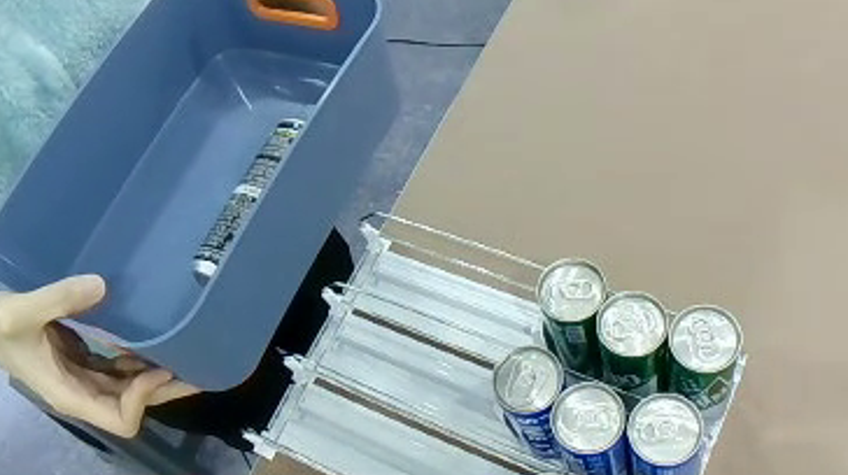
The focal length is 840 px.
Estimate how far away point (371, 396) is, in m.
0.757
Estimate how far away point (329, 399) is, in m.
0.764
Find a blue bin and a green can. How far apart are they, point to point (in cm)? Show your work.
Blue bin: pixel (129, 182), depth ~ 59.3 cm
Green can: pixel (704, 329), depth ~ 57.9 cm
Difference across the image ~ 44.1 cm
Depth difference = 59.3 - 57.9 = 1.4 cm
Distance = sqrt(difference across the image**2 + depth difference**2) = sqrt(44.1**2 + 1.4**2) = 44.1 cm
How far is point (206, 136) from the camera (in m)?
0.623
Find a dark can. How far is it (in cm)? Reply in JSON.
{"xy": [527, 376], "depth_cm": 59.3}
